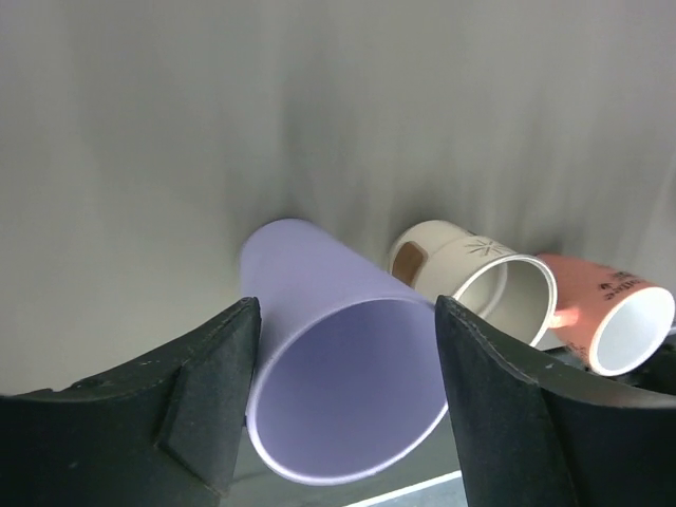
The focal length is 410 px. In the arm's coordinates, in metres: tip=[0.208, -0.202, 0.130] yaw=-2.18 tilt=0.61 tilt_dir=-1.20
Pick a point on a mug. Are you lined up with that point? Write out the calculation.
Mug: at (505, 285)
Going straight down, the gripper lands at: (297, 244)
Gap right in the image ~ 0.142 m
Gap up in the image ~ -0.051 m
Image right, in the arm's axes = (cos(yaw), sin(yaw)) = (cos(-2.18), sin(-2.18)) = (-0.572, -0.820)
Image up, in the arm's axes = (-sin(yaw), cos(yaw)) = (0.820, -0.572)
Move = gap right * image right + gap up * image up = 0.142 * (-0.572, -0.820) + (-0.051) * (0.820, -0.572) = (-0.123, -0.087) m
New position = tip + move = (0.208, -0.202) + (-0.123, -0.087) = (0.085, -0.289) m
Distance to move = sqrt((-0.123)**2 + (-0.087)**2) = 0.151 m
Lined up (within 0.02 m)? 0.151 >= 0.02, so no
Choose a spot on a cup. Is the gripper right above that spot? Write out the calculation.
Cup: at (627, 330)
Going straight down, the gripper lands at: (297, 244)
Gap right in the image ~ 0.238 m
Gap up in the image ~ -0.093 m
Image right, in the arm's axes = (cos(yaw), sin(yaw)) = (cos(-2.18), sin(-2.18)) = (-0.572, -0.820)
Image up, in the arm's axes = (-sin(yaw), cos(yaw)) = (0.820, -0.572)
Move = gap right * image right + gap up * image up = 0.238 * (-0.572, -0.820) + (-0.093) * (0.820, -0.572) = (-0.212, -0.142) m
New position = tip + move = (0.208, -0.202) + (-0.212, -0.142) = (-0.004, -0.344) m
Distance to move = sqrt((-0.212)**2 + (-0.142)**2) = 0.255 m
Lined up (within 0.02 m)? 0.255 >= 0.02, so no
